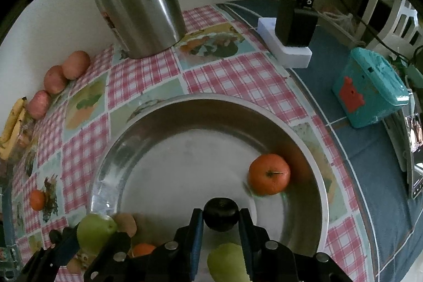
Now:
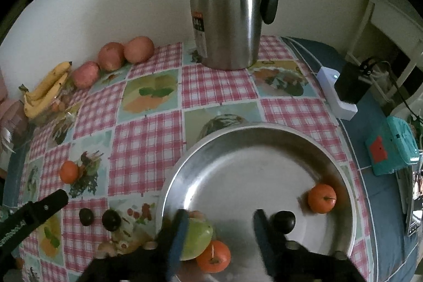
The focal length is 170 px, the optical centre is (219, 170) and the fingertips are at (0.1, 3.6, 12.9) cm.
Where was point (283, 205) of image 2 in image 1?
[220, 192]
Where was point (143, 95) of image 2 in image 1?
[79, 109]
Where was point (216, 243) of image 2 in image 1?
[141, 249]
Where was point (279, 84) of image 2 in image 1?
[206, 50]
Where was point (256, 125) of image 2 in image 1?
[170, 102]
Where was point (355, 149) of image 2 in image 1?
[319, 100]
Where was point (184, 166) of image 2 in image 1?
[102, 170]
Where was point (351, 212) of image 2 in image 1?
[316, 185]
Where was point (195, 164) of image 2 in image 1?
[112, 165]
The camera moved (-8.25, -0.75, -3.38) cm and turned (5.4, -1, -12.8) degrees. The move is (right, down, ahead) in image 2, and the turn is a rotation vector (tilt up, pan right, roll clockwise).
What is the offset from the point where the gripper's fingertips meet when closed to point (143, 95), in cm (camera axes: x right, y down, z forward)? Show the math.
In image 1: (79, 109)
Lens distortion: too large to triangulate
Depth by eye ~ 26.5 cm
Right of the camera ~ -13.9 cm
Down from the camera ~ -13.6 cm
From the fingertips = (right, down, depth) - fingertips = (-13.9, -13.6, 26.5) - (0.1, 3.6, 12.9) = (-14.0, -17.2, 13.6) cm
Between the fingers? no
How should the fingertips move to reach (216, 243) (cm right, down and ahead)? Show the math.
In image 1: (141, 249)
Lens distortion: too large to triangulate
Depth by eye ~ 16.2 cm
Right of the camera ~ -0.3 cm
Down from the camera ~ 7.5 cm
From the fingertips = (right, down, depth) - fingertips = (-0.3, 7.5, 16.2) - (0.1, 3.6, 12.9) = (-0.4, 3.9, 3.3) cm
Between the fingers? no
